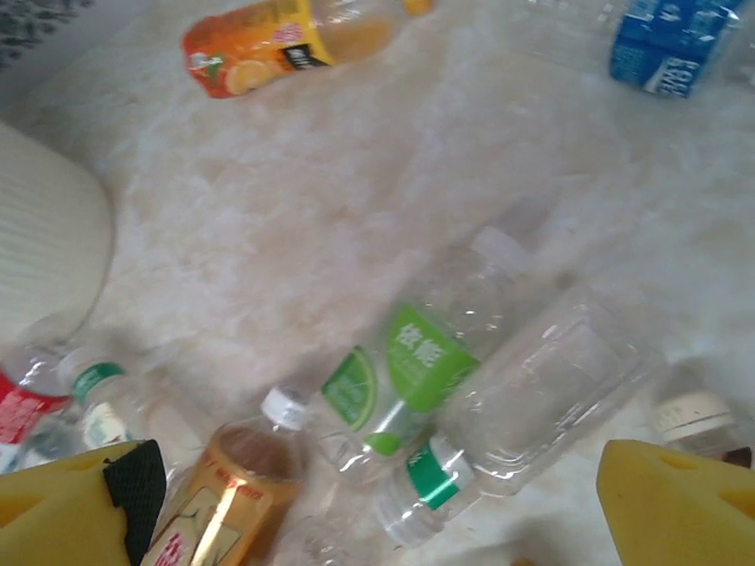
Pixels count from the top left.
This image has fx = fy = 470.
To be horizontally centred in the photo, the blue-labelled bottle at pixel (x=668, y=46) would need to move left.
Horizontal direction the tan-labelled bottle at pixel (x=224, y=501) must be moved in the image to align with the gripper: right.
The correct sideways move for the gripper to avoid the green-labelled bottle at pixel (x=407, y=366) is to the left.
